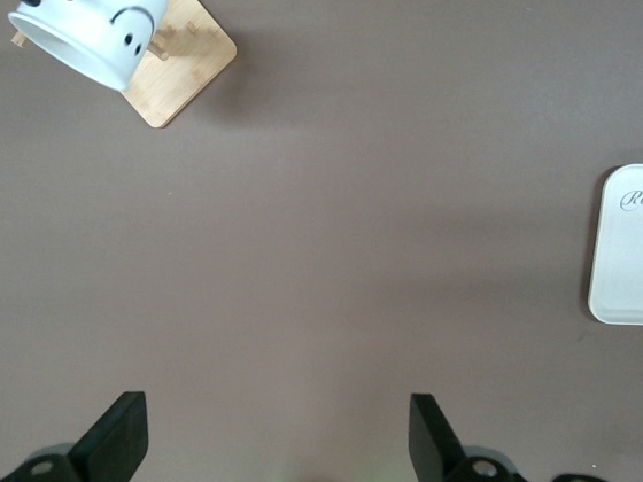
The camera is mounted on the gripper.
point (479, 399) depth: 26.2 inches
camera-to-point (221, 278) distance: 25.6 inches
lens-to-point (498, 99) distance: 23.4 inches
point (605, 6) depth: 22.5 inches
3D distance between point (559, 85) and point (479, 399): 17.9 inches
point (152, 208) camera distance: 25.1 inches
